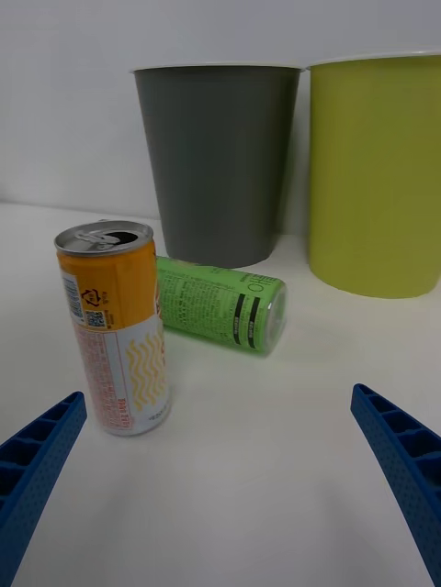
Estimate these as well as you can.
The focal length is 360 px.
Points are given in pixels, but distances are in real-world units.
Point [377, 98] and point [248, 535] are thirty-four centimetres apart.
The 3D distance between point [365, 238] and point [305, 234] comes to twenty-one centimetres.
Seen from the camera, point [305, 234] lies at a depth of fifty-eight centimetres.
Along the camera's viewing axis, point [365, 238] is thirty-eight centimetres out.
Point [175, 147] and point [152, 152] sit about five centimetres from each other.
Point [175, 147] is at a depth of forty centimetres.
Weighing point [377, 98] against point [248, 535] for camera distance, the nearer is point [248, 535].
